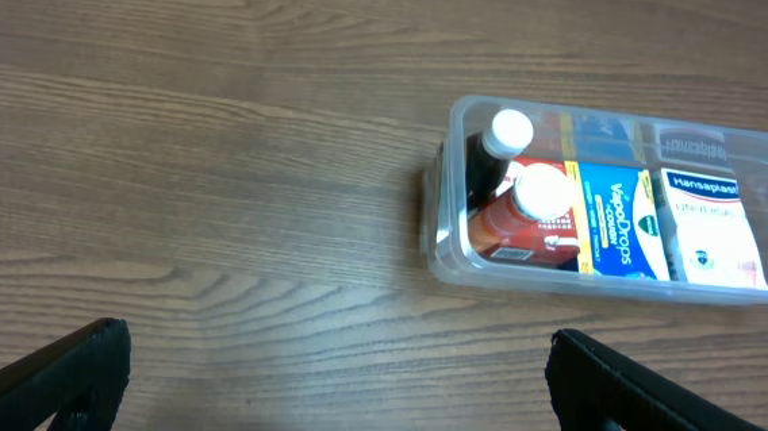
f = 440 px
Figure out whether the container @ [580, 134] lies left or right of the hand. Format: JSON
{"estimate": "right"}
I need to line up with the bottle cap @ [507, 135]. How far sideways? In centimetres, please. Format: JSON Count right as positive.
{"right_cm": 12}
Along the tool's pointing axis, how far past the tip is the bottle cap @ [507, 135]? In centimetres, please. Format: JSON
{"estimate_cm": 21}
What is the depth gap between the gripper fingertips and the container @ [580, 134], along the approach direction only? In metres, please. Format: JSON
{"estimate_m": 0.27}
